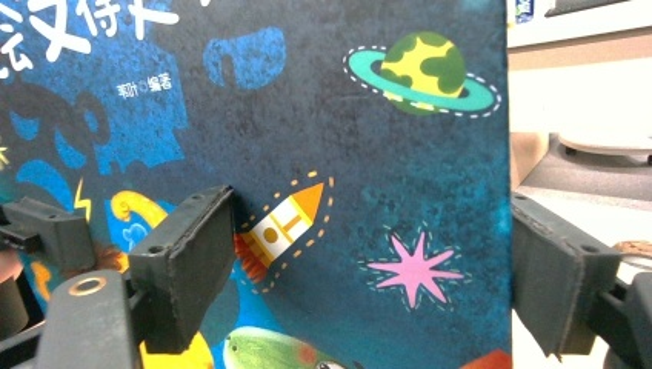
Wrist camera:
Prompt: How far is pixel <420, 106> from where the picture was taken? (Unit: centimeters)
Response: about 7.0 cm

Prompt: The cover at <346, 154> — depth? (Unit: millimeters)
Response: about 79 mm

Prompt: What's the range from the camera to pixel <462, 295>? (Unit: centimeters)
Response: about 9.2 cm

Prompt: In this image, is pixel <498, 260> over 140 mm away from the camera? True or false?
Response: false

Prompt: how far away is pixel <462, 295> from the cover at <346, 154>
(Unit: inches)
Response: about 2.0 in

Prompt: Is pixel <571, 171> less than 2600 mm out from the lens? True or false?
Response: true

